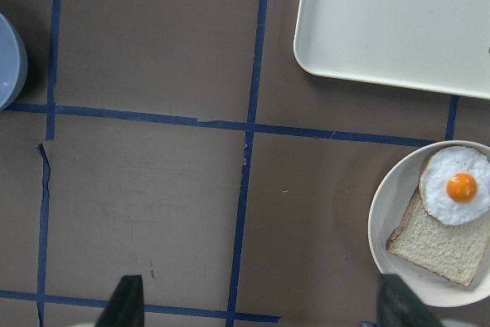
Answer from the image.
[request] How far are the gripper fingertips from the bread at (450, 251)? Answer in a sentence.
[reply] From the end effector fingertips to the bread at (450, 251) it is 39.7 cm.
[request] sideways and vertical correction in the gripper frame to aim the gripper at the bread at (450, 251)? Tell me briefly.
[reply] Move 25.2 cm to the right and 10.0 cm down.
